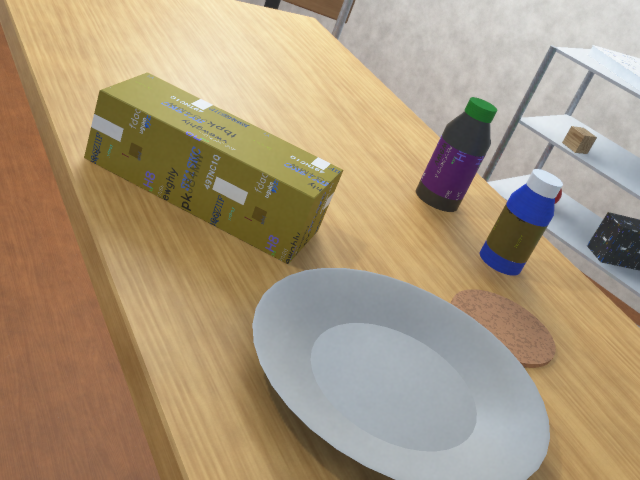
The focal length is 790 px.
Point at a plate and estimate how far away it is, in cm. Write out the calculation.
Location: (399, 378)
Endpoints: (260, 300), (542, 461)
Apparent size = √((542 − 260)² + (461 − 300)²) = 325 px
Actual size ≈ 21.3 cm
Distance from the camera = focal length × actual size ÷ apparent size = 790 × 21.3 ÷ 325 = 51.8 cm
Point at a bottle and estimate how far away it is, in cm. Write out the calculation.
Location: (457, 157)
Endpoints: (432, 206), (485, 101)
Apparent size = √((485 − 432)² + (206 − 101)²) = 118 px
Actual size ≈ 11.9 cm
Distance from the camera = focal length × actual size ÷ apparent size = 790 × 11.9 ÷ 118 = 79.7 cm
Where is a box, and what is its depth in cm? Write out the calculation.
Location: (212, 164)
Endpoints: (96, 107), (322, 220)
Apparent size = √((322 − 96)² + (220 − 107)²) = 253 px
Actual size ≈ 20.6 cm
Distance from the camera = focal length × actual size ÷ apparent size = 790 × 20.6 ÷ 253 = 64.3 cm
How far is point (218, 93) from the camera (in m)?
0.881
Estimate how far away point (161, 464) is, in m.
0.451
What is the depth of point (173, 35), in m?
0.985
